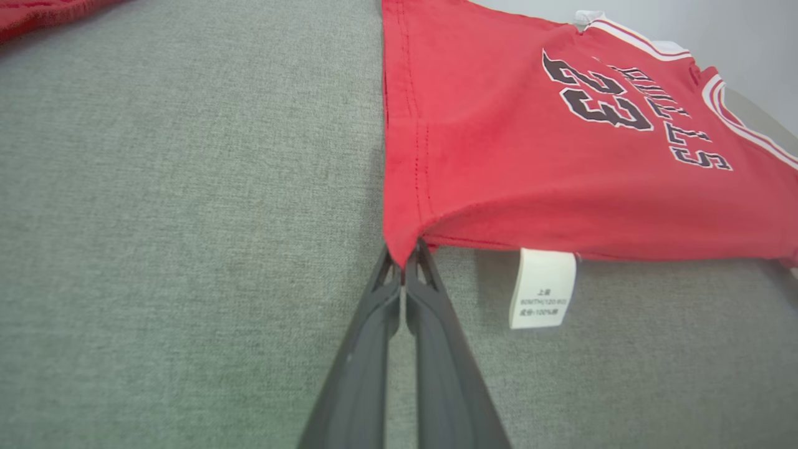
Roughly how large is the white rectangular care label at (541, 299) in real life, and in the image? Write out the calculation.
Actual size ≈ 3.2 cm
Edge pixels: (536, 327), (550, 251)
Apparent size = √((550 − 536)² + (327 − 251)²) = 77 px
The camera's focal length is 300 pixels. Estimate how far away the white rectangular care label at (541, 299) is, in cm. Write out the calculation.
Distance from the camera = focal length × actual size ÷ apparent size = 300 × 3.2 ÷ 77 = 12.5 cm
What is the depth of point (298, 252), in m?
0.127
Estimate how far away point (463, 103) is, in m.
0.188
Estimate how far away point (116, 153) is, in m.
0.129
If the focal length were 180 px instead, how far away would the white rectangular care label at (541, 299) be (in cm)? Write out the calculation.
Distance from the camera = focal length × actual size ÷ apparent size = 180 × 3.2 ÷ 77 = 7.5 cm
